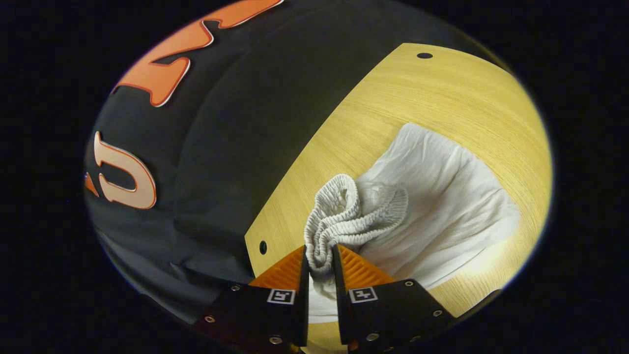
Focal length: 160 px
Need the closer of point x=229, y=226 and point x=329, y=103 to the camera.
1: point x=229, y=226 2: point x=329, y=103
=> 2
In the actual world, point x=208, y=261 is how far from point x=322, y=154?
1: 27.8 inches 2: 15.1 inches
=> 1
distance from point x=294, y=175 to point x=229, y=226?
1: 14.1 inches 2: 22.0 inches
=> 1
Camera distance of point x=439, y=125?
1: 7.9 inches 2: 12.5 inches
=> 1
Is point x=208, y=261 more than 8.1 inches from where the picture was taken?
1: Yes 2: No
=> 1
